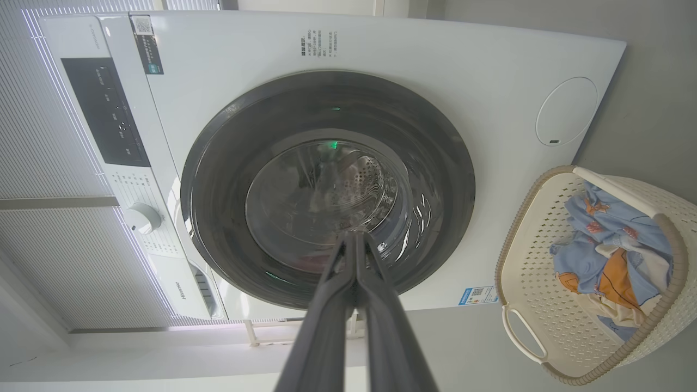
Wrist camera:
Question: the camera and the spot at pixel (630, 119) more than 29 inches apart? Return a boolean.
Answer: False

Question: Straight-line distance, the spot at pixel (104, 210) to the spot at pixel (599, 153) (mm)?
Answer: Approximately 2474 millimetres

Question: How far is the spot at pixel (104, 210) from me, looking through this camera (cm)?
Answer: Approximately 177.8 centimetres

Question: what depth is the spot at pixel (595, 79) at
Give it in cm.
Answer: Approximately 39.5 centimetres

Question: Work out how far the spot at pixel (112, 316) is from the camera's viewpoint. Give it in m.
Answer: Approximately 2.431 metres

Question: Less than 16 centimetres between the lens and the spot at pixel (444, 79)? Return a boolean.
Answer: False

